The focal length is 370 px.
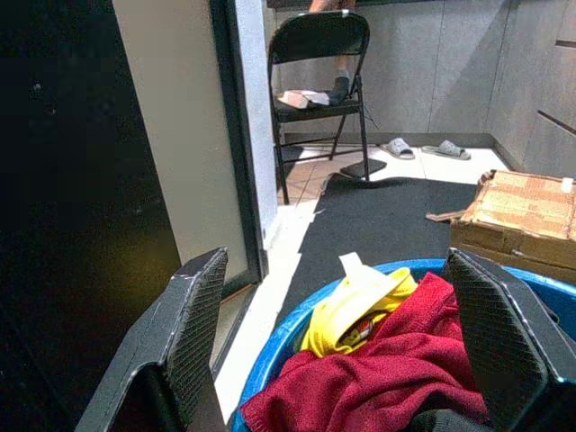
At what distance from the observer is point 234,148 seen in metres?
0.929

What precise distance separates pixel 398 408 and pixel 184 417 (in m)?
0.154

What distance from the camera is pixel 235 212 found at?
990mm

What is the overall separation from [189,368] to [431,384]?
0.172 m

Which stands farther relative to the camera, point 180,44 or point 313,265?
point 313,265

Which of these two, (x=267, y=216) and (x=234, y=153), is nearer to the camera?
(x=234, y=153)

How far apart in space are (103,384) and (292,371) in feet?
0.540

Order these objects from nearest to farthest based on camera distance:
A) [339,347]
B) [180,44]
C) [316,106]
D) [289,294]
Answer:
[339,347]
[180,44]
[289,294]
[316,106]

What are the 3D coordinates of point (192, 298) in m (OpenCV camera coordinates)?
(-0.022, 0.018, 0.083)

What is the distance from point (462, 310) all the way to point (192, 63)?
0.817 metres

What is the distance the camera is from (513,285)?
84 mm

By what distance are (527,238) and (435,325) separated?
2.681 ft

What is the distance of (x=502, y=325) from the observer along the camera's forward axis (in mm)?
80

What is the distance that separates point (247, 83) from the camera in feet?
3.054

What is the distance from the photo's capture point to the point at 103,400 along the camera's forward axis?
0.209ft

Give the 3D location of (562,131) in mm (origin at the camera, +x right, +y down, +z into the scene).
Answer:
(934, -292, 1279)

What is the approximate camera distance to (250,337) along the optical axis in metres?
0.934

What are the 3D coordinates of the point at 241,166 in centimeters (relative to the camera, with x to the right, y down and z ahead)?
(-13.0, -12.9, 95.5)

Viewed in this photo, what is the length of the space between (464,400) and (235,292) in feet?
2.986

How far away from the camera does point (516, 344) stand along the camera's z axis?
7.5cm

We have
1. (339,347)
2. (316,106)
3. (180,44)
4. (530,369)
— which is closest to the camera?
(530,369)

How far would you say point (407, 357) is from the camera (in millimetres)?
215

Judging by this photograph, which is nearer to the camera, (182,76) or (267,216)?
(182,76)
